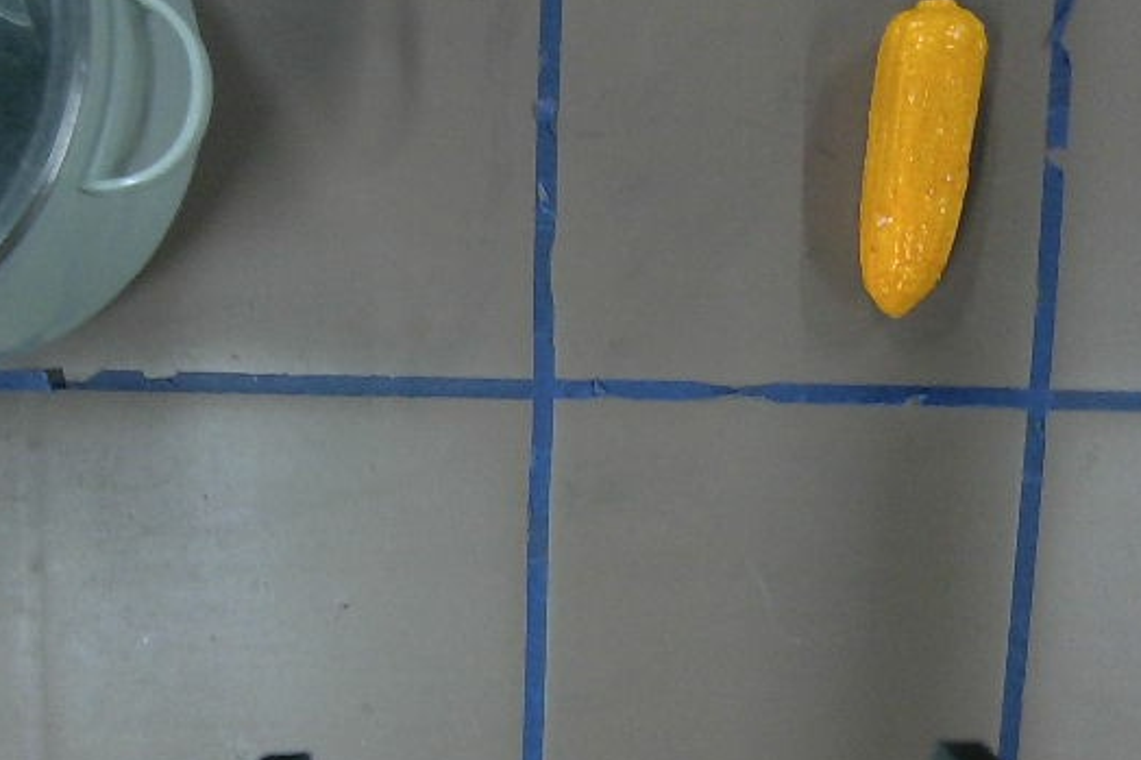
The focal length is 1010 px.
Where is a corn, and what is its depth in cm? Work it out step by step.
Location: (930, 68)
Endpoints: (866, 149), (968, 164)
Apparent size = √((968 − 866)² + (164 − 149)²) = 103 px
Actual size ≈ 4.3 cm
Depth = focal length × actual size / apparent size = 1010 × 4.3 / 103 = 42.2 cm
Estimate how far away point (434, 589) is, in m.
0.49
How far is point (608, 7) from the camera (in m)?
0.46
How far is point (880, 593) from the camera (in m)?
0.49
